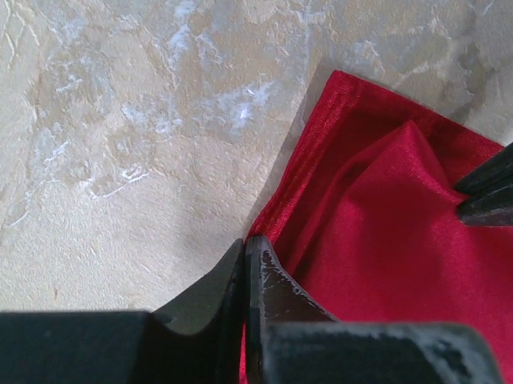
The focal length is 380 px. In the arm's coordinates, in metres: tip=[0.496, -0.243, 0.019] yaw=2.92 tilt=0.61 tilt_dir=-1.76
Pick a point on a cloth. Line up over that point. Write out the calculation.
Cloth: at (378, 250)
Spot straight below the gripper: (253, 241)
Offset right in the picture ≈ 0.049 m
Offset up in the picture ≈ -0.001 m
Picture right, in the arm's axes = (cos(yaw), sin(yaw)) = (cos(2.92), sin(2.92)) = (-0.976, 0.220)
Picture up, in the arm's axes = (-sin(yaw), cos(yaw)) = (-0.220, -0.976)
Move = offset right · picture right + offset up · picture up = 0.049 · (-0.976, 0.220) + (-0.001) · (-0.220, -0.976) = (-0.048, 0.012) m
New position = tip + move = (0.496, -0.243) + (-0.048, 0.012) = (0.448, -0.231) m
Length of the move = √((-0.048)² + 0.012²) = 0.049 m
Lined up before moving (within 0.02 m)? 0.049 ≥ 0.02, so no
